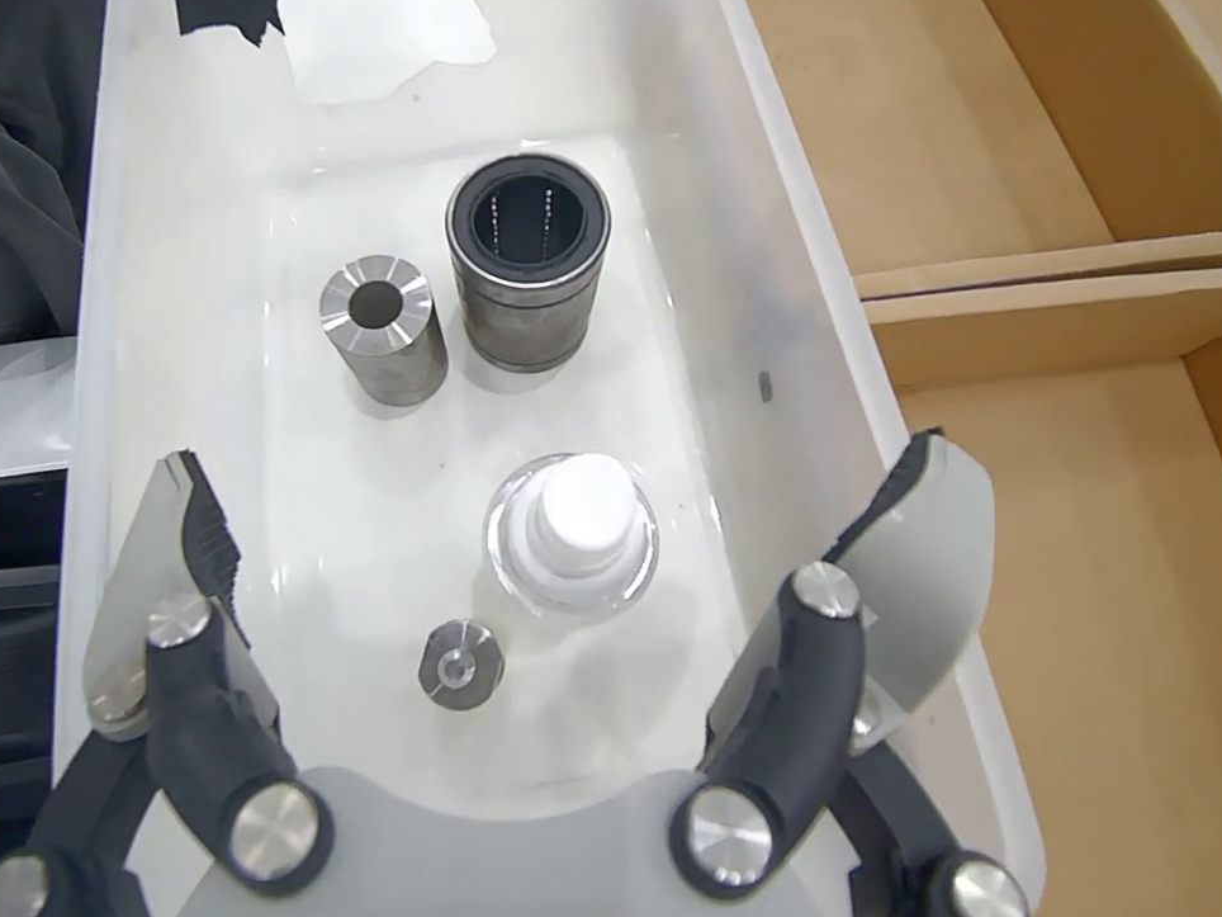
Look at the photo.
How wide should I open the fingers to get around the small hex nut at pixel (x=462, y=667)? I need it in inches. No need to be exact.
1 inch

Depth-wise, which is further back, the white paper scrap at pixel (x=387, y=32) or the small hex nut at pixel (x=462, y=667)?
The white paper scrap

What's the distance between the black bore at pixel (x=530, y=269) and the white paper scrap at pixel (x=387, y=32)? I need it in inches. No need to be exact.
5 inches

